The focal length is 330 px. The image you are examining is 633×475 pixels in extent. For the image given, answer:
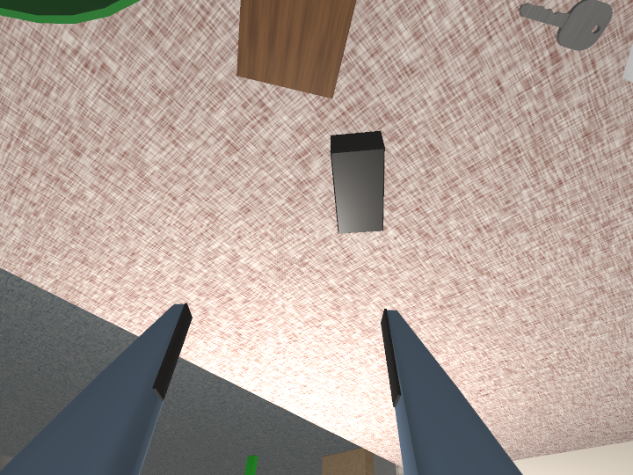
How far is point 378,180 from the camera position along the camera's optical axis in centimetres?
22.2

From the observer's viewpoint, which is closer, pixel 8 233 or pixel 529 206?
pixel 529 206

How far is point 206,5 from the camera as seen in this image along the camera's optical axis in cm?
18.5

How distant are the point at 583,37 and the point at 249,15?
0.592 feet

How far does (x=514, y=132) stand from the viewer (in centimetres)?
22.3

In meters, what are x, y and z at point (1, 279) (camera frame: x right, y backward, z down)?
(-1.322, -1.402, 0.175)

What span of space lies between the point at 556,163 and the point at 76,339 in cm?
209.0

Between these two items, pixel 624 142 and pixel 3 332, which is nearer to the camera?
pixel 624 142

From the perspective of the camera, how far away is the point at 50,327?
1630 mm

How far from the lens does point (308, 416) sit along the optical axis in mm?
546

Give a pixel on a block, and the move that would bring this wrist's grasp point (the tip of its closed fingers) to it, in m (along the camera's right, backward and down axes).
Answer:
(294, 42), offset (0.001, -0.032, -0.118)

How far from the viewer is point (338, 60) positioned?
0.522 feet

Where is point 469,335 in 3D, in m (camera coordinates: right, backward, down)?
(0.173, -0.378, 0.111)

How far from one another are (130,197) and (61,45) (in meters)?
0.11

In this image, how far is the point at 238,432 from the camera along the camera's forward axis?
2.44 metres

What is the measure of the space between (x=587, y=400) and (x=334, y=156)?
0.53 metres

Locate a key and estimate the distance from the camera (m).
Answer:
[573,22], 0.180 m

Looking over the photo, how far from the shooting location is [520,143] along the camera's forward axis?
0.749 ft

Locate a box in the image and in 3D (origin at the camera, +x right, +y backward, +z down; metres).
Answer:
(359, 180), at (0.028, -0.223, -0.038)

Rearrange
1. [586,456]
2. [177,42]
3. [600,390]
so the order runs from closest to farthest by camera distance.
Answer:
[177,42]
[600,390]
[586,456]
